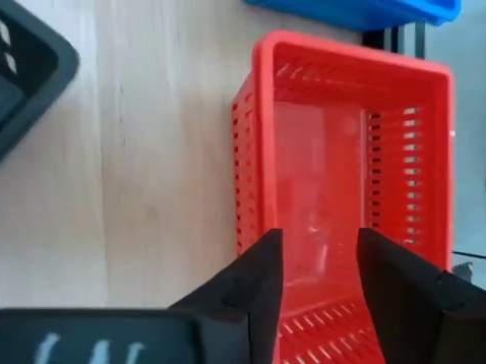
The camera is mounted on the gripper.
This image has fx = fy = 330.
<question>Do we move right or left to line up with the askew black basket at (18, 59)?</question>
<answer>It's left for the askew black basket at (18, 59).</answer>
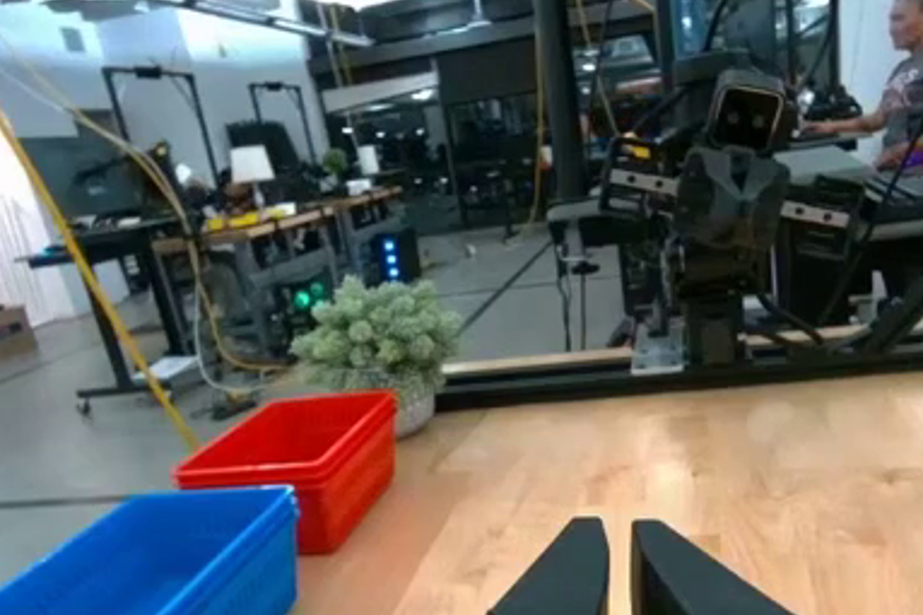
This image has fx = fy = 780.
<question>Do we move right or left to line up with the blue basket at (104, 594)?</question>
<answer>It's left for the blue basket at (104, 594).</answer>
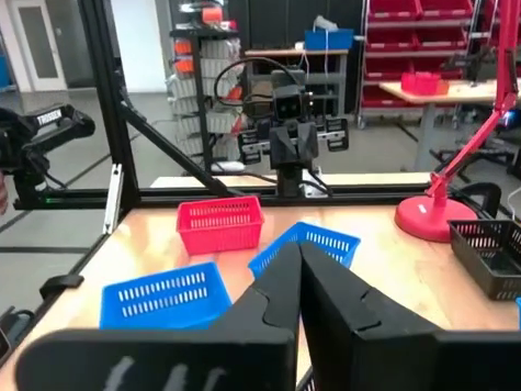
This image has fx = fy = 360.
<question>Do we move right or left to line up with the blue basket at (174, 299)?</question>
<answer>It's left for the blue basket at (174, 299).</answer>
